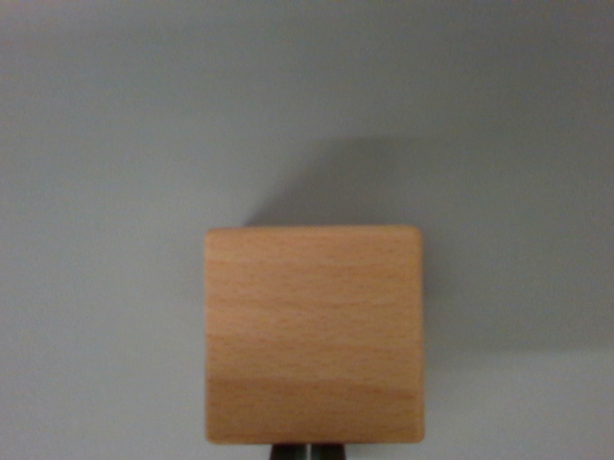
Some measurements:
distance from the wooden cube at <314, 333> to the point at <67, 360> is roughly 8.0 cm
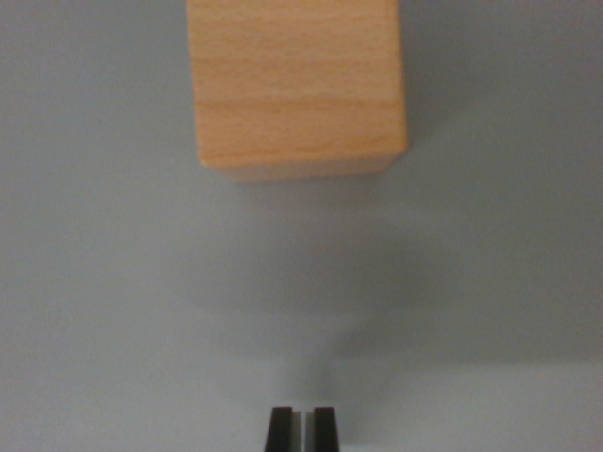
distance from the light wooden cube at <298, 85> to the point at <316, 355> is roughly 8.0 cm
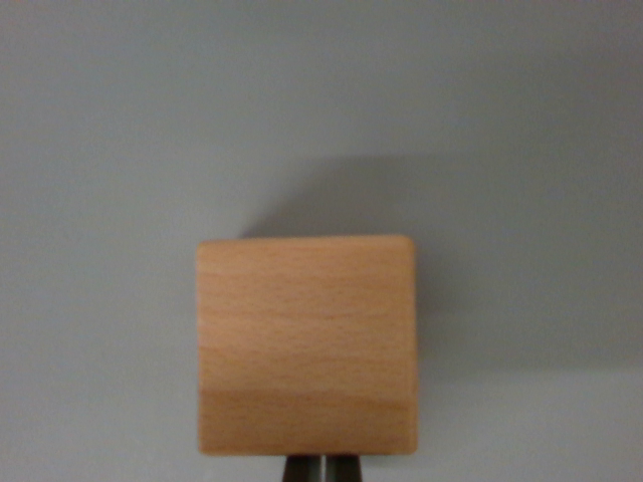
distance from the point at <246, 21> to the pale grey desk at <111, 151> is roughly 4.9 cm
